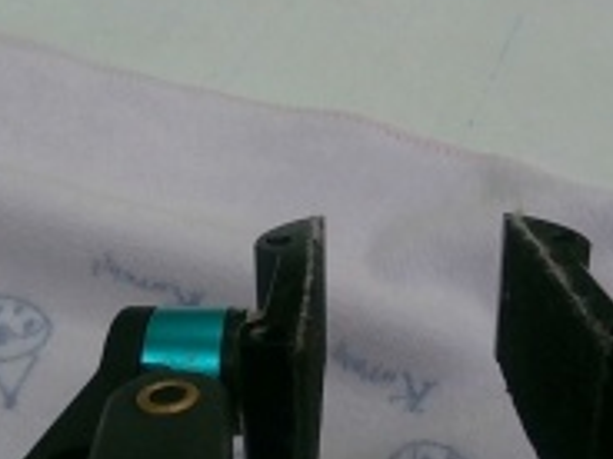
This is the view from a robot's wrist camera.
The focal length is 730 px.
**Question:** The spot at (448,144) is it farther from camera than the spot at (438,357)? Answer in JSON.
**Answer:** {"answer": true}

**Question:** Along the camera's optical axis, how much farther is the spot at (101,154) than the spot at (304,304) (cm)? Answer in JSON.
**Answer:** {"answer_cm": 11.9}

**Question:** Does the gap between the lens and the spot at (311,101) exceed 30 centimetres? Answer in JSON.
**Answer:** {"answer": false}

**Question:** Need the farther of the spot at (454,257) and the spot at (601,18) from the camera. Answer in JSON.
**Answer:** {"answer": "spot at (601,18)"}

